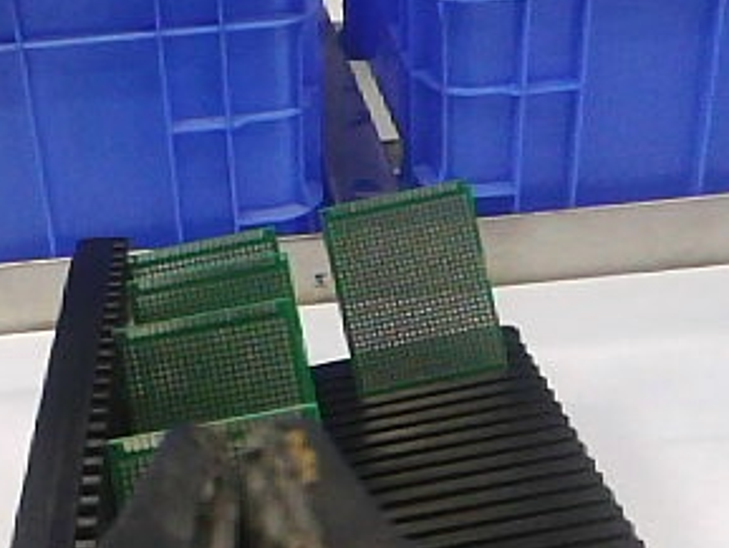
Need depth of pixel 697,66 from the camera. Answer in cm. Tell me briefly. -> The camera is 61.7 centimeters from pixel 697,66.
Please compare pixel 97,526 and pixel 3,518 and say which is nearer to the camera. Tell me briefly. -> Pixel 97,526 is nearer the lens.
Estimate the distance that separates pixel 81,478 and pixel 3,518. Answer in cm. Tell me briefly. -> ~15.8 centimeters
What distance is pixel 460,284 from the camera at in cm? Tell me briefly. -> Approximately 48.5 centimeters.
